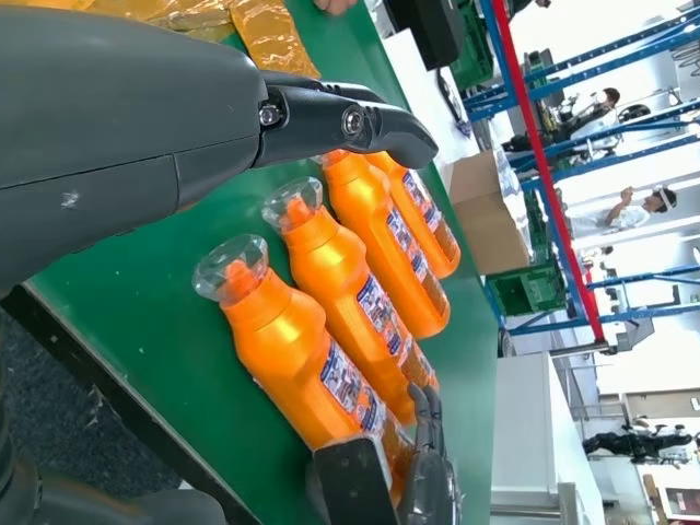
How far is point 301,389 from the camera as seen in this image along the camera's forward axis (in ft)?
1.221

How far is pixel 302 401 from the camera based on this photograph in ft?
1.238

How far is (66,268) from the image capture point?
0.274 meters

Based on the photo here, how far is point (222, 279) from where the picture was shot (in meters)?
0.338

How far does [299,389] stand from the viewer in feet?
1.219

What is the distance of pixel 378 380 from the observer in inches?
19.16

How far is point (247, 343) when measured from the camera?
36.3 centimetres

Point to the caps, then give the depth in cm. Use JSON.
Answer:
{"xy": [226, 268], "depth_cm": 33.8}
